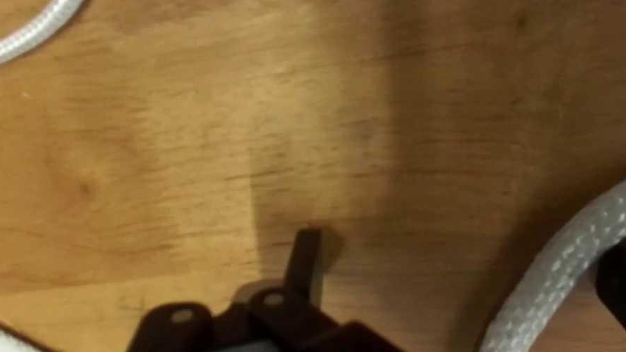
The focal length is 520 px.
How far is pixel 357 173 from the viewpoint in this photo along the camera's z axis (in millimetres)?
159

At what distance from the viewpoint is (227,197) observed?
16.8cm

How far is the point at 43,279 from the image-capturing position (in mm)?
188

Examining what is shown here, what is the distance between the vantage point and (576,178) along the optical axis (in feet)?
0.49

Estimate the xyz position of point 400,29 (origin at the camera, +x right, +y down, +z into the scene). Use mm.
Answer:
(25, -42, 145)

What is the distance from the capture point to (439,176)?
6.11 inches

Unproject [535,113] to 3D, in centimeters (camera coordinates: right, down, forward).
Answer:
(6.5, -1.8, 14.5)

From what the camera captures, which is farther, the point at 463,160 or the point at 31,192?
the point at 31,192

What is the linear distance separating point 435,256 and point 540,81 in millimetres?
63

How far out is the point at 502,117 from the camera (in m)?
0.15

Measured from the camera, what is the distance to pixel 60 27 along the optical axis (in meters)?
0.16

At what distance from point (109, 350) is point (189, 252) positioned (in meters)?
0.05

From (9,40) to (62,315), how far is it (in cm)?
9.5

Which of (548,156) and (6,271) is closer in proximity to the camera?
(548,156)

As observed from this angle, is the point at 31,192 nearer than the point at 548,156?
No

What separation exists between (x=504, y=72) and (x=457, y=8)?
0.02m

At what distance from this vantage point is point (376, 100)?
0.498 ft
